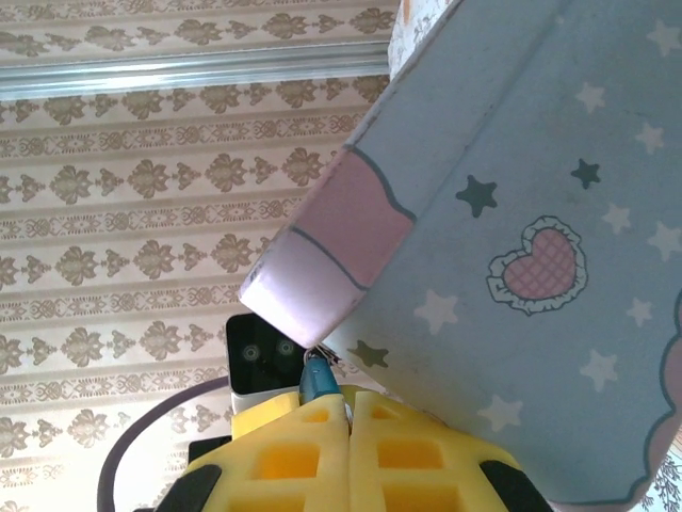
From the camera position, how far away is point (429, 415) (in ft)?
0.257

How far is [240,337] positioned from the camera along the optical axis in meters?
0.211

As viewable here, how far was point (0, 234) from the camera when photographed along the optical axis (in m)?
0.715

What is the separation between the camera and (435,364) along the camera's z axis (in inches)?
2.89

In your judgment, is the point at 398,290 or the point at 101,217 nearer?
the point at 398,290

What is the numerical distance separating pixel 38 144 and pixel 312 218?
864 millimetres

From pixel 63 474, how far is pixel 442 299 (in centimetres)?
89.4

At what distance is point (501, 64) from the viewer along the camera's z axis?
65 mm

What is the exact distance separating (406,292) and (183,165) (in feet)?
2.428

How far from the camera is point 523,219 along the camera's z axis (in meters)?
0.069

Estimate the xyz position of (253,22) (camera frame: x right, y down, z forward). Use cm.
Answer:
(-13.9, -35.5, 63.1)

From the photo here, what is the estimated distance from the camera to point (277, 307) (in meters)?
0.073

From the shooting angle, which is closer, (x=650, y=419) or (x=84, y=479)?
(x=650, y=419)

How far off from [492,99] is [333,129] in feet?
2.315

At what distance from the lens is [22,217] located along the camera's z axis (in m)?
0.717

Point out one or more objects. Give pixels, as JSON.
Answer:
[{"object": "key", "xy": [321, 382]}]

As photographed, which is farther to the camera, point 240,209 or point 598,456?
point 240,209

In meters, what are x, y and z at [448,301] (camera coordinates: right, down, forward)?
(0.017, 0.008, 0.070)
